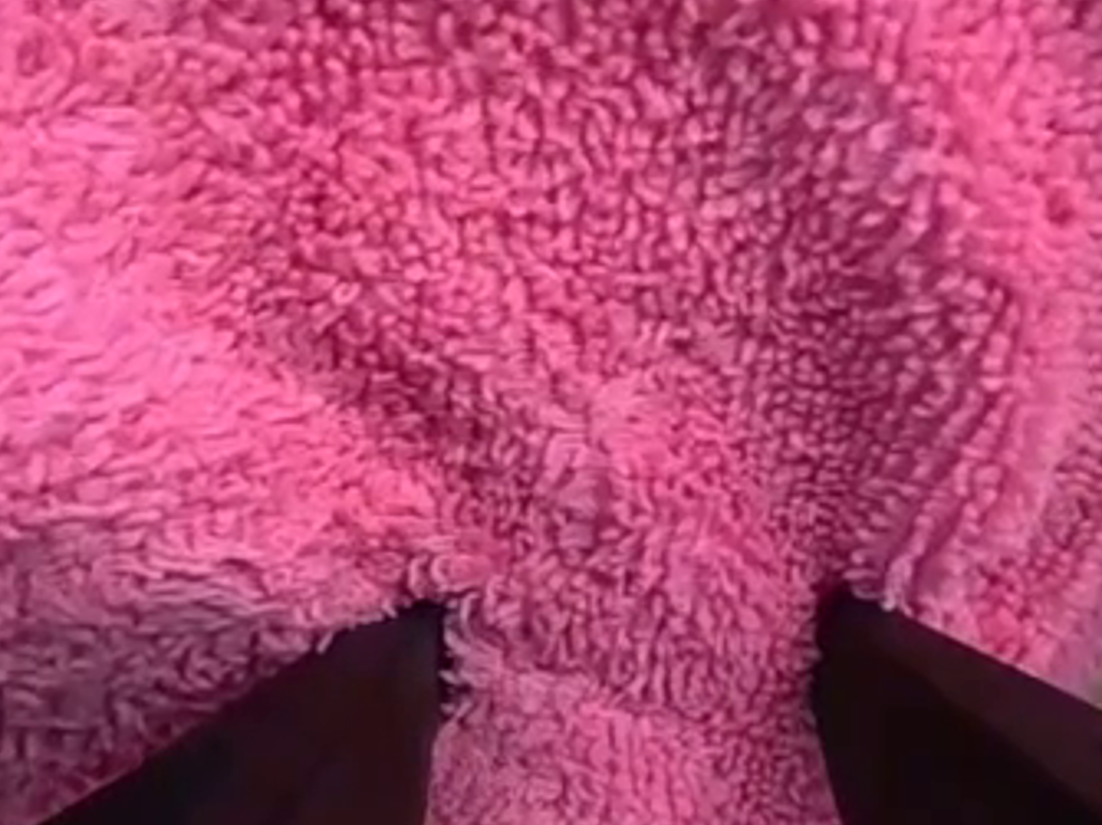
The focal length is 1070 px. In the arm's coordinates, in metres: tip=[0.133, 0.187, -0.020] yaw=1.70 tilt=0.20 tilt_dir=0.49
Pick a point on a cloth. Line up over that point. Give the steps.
Cloth: at (626, 685)
Spot straight below the gripper: (633, 633)
Gap right in the picture ≈ -0.001 m
Gap up in the picture ≈ -0.002 m
Picture right, in the arm's axes = (cos(yaw), sin(yaw)) = (cos(1.70), sin(1.70)) = (-0.129, 0.992)
Picture up, in the arm's axes = (-sin(yaw), cos(yaw)) = (-0.992, -0.129)
Move = gap right × picture right + gap up × picture up = -0.001 × (-0.129, 0.992) + (-0.002) × (-0.992, -0.129) = (0.002, -0.001) m
Target = tip + move = (0.133, 0.187) + (0.002, -0.001) = (0.135, 0.186) m
Distance to move = √(0.002² + (-0.001)²) = 0.002 m
Lined up before the move (within 0.02 m)? 0.002 < 0.02, so yes
